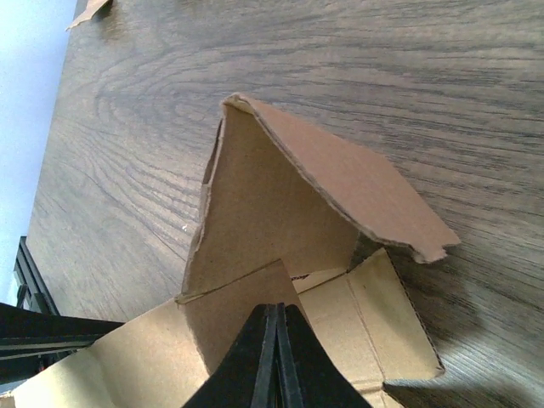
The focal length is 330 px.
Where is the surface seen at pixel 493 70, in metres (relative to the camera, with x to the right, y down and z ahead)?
(0.084, -0.050, 0.123)

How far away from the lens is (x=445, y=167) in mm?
131

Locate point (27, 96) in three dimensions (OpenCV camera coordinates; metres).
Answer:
(-0.433, -0.192, 0.584)

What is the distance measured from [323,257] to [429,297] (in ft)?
0.146

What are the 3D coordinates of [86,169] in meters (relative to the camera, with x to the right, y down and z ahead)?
(-0.236, -0.044, 0.422)

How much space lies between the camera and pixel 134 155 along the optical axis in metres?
0.327

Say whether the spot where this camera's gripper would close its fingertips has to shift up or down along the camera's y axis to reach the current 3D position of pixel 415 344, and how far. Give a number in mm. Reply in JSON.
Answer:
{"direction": "down", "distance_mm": 20}

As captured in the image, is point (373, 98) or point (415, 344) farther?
point (373, 98)

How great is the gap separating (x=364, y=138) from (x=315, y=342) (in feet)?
0.371

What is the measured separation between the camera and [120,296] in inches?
12.43

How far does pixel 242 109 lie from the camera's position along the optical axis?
0.078 metres

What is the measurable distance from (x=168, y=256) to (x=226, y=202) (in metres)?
0.197

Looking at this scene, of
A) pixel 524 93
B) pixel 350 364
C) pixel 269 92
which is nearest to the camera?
pixel 524 93

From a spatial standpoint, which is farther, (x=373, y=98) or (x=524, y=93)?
(x=373, y=98)

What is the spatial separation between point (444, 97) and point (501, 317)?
0.086m

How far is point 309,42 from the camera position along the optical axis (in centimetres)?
18.7

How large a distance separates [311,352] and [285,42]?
18.8 centimetres

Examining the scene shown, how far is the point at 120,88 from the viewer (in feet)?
1.233

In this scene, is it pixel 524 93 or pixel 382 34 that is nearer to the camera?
pixel 524 93

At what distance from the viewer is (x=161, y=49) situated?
315 mm

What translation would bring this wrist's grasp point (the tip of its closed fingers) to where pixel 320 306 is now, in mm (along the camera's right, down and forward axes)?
(21, 11, 51)

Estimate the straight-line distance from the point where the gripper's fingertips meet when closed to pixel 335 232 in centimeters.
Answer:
4.7

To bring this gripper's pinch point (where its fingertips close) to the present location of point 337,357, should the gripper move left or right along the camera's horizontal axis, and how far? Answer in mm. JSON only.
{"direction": "right", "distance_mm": 28}

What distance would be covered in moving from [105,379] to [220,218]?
86 mm

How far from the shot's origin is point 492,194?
11.9cm

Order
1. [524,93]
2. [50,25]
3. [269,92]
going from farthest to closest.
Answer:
1. [50,25]
2. [269,92]
3. [524,93]

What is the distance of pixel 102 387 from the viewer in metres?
0.124
